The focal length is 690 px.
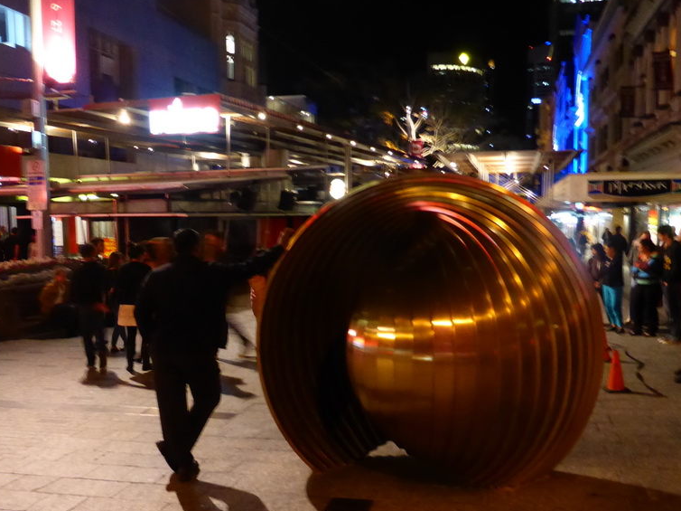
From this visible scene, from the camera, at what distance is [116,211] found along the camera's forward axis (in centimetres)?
1736

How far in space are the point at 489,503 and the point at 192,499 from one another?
6.71 ft

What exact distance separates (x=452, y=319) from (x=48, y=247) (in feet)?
37.7

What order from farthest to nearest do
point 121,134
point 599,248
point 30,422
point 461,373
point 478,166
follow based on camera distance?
point 478,166 > point 121,134 > point 599,248 > point 30,422 > point 461,373

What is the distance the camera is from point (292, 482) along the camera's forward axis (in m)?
5.09

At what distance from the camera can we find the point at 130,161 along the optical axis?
26.5 metres

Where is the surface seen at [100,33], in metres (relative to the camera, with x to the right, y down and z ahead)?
(-8.69, -8.03, 25.52)

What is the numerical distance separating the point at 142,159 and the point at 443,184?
23812mm

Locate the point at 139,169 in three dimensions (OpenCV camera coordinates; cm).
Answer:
(-759, -324, 2644)

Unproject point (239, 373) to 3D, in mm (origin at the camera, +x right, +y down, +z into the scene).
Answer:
(-1283, 1514, 8814)

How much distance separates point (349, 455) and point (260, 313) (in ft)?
4.43

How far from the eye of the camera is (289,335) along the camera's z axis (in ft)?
16.9

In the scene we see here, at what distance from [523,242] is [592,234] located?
100 feet

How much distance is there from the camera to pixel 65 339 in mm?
11778

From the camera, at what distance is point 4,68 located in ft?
69.5

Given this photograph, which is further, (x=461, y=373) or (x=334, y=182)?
(x=334, y=182)

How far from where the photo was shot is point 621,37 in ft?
101

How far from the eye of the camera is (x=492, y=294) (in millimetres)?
4382

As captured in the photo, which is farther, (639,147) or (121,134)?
(639,147)

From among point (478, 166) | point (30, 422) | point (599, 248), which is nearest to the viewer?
point (30, 422)

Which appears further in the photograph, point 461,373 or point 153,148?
point 153,148

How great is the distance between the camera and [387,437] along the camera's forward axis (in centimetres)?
531

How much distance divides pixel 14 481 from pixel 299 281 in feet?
8.61
